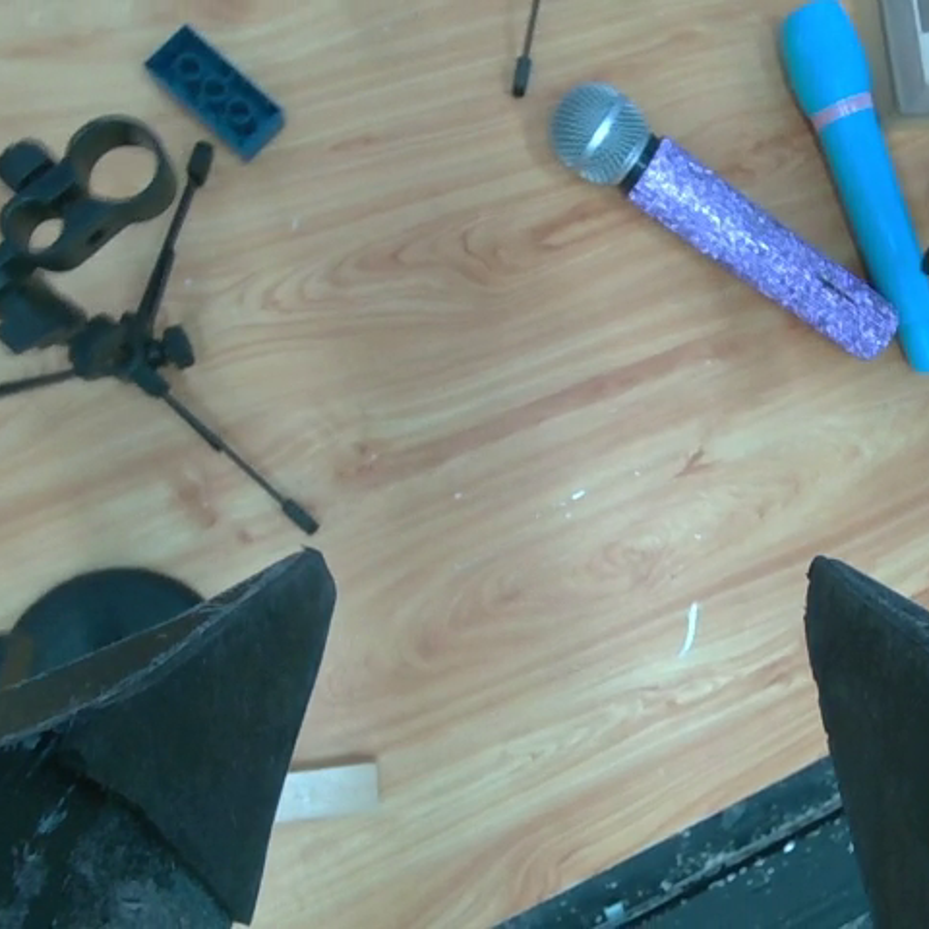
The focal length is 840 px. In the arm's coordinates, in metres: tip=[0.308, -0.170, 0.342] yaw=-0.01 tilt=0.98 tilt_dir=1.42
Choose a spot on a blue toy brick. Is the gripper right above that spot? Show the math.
Blue toy brick: at (194, 72)
Where the gripper would land: (441, 547)
Offset right in the picture ≈ -0.136 m
Offset up in the picture ≈ 0.247 m
Picture right, in the arm's axes = (cos(yaw), sin(yaw)) = (cos(-0.01), sin(-0.01)) = (1.000, -0.010)
Picture up, in the arm's axes = (-sin(yaw), cos(yaw)) = (0.010, 1.000)
Move = offset right × picture right + offset up × picture up = -0.136 × (1.000, -0.010) + 0.247 × (0.010, 1.000) = (-0.134, 0.248) m
Goal = tip + move = (0.308, -0.170) + (-0.134, 0.248) = (0.174, 0.078) m
Distance to move = √((-0.134)² + 0.248²) = 0.282 m
Lined up (within 0.02 m)? 0.282 ≥ 0.02, so no
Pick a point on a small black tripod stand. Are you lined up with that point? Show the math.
Small black tripod stand: at (45, 182)
Where the gripper would land: (441, 547)
Offset right in the picture ≈ -0.137 m
Offset up in the picture ≈ 0.113 m
Picture right, in the arm's axes = (cos(yaw), sin(yaw)) = (cos(-0.01), sin(-0.01)) = (1.000, -0.010)
Picture up, in the arm's axes = (-sin(yaw), cos(yaw)) = (0.010, 1.000)
Move = offset right × picture right + offset up × picture up = -0.137 × (1.000, -0.010) + 0.113 × (0.010, 1.000) = (-0.136, 0.114) m
Goal = tip + move = (0.308, -0.170) + (-0.136, 0.114) = (0.172, -0.056) m
Distance to move = √((-0.136)² + 0.114²) = 0.177 m
Lined up (within 0.02 m)? 0.177 ≥ 0.02, so no
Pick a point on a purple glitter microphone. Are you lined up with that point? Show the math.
Purple glitter microphone: at (604, 140)
Where the gripper would land: (441, 547)
Offset right in the picture ≈ 0.079 m
Offset up in the picture ≈ 0.222 m
Picture right, in the arm's axes = (cos(yaw), sin(yaw)) = (cos(-0.01), sin(-0.01)) = (1.000, -0.010)
Picture up, in the arm's axes = (-sin(yaw), cos(yaw)) = (0.010, 1.000)
Move = offset right × picture right + offset up × picture up = 0.079 × (1.000, -0.010) + 0.222 × (0.010, 1.000) = (0.081, 0.221) m
Goal = tip + move = (0.308, -0.170) + (0.081, 0.221) = (0.389, 0.051) m
Distance to move = √(0.081² + 0.221²) = 0.235 m
Lined up (within 0.02 m)? 0.235 ≥ 0.02, so no
